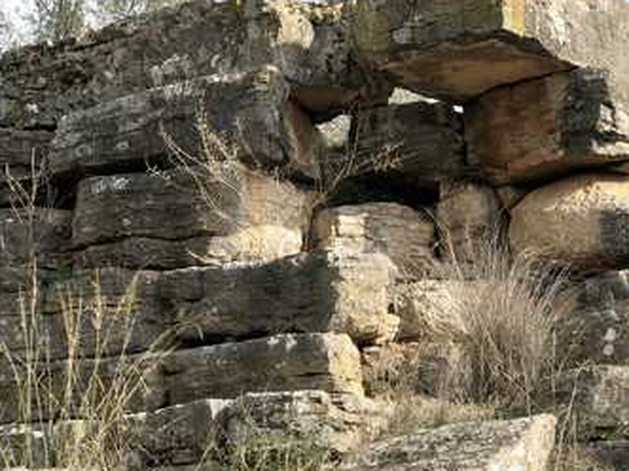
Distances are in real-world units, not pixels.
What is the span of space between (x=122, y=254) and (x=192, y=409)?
141 cm

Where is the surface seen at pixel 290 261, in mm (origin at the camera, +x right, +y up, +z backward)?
(-137, -154, -7033)

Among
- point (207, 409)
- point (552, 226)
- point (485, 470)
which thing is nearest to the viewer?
point (485, 470)

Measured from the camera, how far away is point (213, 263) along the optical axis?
7.38 meters

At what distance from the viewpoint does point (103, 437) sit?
20.9 ft

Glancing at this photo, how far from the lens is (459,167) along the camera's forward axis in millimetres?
8352

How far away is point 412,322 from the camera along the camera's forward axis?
7.52 metres

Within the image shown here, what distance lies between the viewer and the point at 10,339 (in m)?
7.57

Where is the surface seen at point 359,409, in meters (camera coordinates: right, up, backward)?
(0.24, -0.95, -6.60)

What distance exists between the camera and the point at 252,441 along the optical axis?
6.33m

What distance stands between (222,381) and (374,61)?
229cm

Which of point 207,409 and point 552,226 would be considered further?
point 552,226

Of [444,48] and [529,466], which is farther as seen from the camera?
[444,48]

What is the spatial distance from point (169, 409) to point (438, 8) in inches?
115

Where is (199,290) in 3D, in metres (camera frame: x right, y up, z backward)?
(-0.68, -0.33, -7.22)

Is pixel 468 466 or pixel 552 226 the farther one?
pixel 552 226

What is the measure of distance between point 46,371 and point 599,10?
4.29m

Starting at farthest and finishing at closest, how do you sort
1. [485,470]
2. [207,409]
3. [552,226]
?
[552,226], [207,409], [485,470]

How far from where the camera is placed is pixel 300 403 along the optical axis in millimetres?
6422

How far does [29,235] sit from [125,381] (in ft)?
5.74

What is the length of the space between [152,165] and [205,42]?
98cm

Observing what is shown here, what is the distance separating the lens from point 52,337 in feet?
24.6

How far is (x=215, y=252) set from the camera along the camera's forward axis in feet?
24.5
